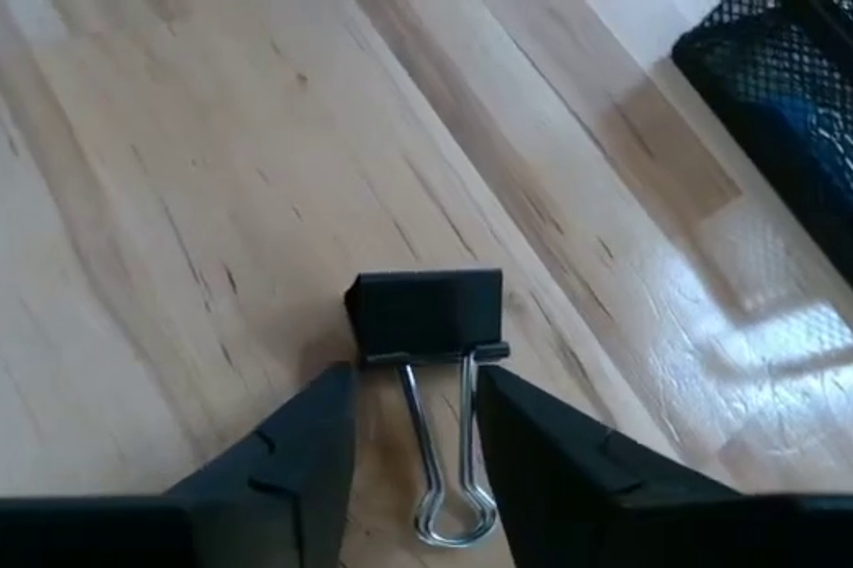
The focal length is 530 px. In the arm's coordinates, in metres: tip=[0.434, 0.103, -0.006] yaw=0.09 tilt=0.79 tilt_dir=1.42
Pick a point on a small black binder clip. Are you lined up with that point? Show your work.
Small black binder clip: pixel (430, 319)
Spot straight below the gripper: (424, 383)
Gap right in the image: about -0.002 m
Gap up in the image: about 0.010 m
Image right, in the arm's axes = (cos(yaw), sin(yaw)) = (cos(0.09), sin(0.09)) = (0.996, 0.090)
Image up, in the arm's axes = (-sin(yaw), cos(yaw)) = (-0.090, 0.996)
Move = gap right * image right + gap up * image up = -0.002 * (0.996, 0.090) + 0.010 * (-0.090, 0.996) = (-0.003, 0.010) m
Target = tip + move = (0.434, 0.103) + (-0.003, 0.010) = (0.431, 0.113) m
Length of the move = sqrt((-0.003)^2 + 0.010^2) = 0.010 m
Lined up (within 0.02 m)? 0.010 < 0.02, so yes
